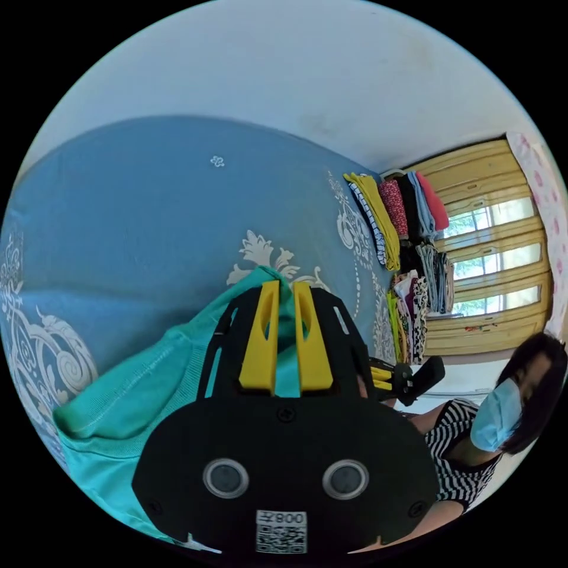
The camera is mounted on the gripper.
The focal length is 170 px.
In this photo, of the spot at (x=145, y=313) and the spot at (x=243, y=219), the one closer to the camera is the spot at (x=145, y=313).
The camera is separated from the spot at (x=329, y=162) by four hundred seventy-five millimetres.
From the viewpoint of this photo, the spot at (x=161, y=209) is one hundred fifty-four millimetres away.
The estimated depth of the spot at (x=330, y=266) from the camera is three hundred fifty-eight millimetres.
